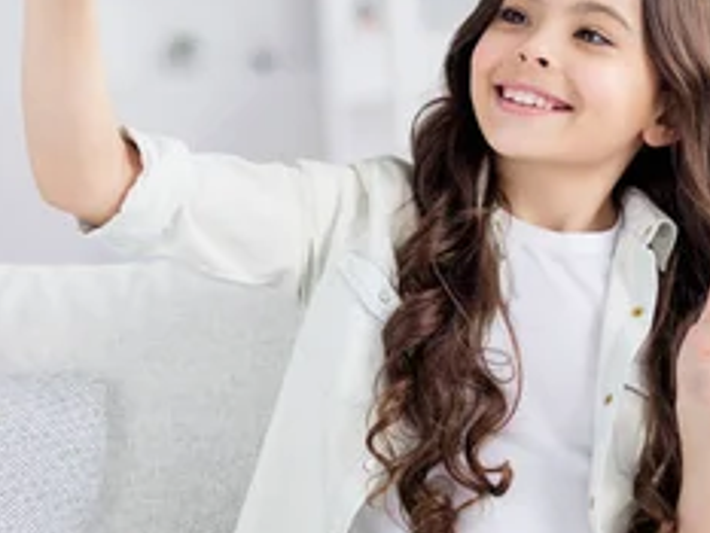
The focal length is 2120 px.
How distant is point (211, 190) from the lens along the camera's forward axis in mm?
1747

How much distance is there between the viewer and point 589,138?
186 centimetres

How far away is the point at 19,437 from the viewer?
70.3 inches

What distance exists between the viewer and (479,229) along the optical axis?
1.86 m

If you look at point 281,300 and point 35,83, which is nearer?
point 35,83

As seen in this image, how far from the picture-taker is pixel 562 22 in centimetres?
187

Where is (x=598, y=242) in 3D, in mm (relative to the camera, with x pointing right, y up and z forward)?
(217, 22, 1909)

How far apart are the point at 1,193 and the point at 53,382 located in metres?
3.52

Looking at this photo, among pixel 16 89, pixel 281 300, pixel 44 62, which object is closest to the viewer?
pixel 44 62

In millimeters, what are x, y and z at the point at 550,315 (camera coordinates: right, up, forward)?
(170, -43, 1859)

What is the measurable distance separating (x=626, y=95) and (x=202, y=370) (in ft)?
1.48

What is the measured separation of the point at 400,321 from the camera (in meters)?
1.80

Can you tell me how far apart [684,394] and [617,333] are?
0.11m

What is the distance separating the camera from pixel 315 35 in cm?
539

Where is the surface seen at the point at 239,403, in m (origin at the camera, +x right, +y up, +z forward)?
(-0.10, -0.12, 1.92)

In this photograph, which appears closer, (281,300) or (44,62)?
(44,62)

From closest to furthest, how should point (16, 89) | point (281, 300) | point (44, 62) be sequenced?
point (44, 62) < point (281, 300) < point (16, 89)

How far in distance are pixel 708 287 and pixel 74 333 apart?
578mm

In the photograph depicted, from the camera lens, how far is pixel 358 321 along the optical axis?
1.81 metres

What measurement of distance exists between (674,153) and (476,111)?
197mm

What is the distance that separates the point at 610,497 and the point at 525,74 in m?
0.37

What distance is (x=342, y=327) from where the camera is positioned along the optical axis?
181 cm
